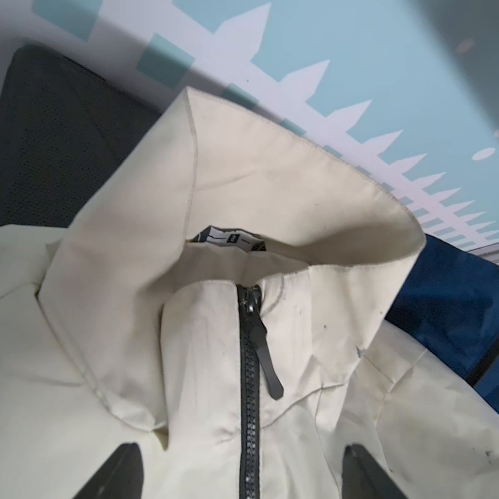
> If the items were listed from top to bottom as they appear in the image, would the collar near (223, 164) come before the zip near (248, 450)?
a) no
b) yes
b) yes
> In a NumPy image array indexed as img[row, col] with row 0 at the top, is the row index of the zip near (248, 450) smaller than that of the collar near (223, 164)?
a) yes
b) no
b) no
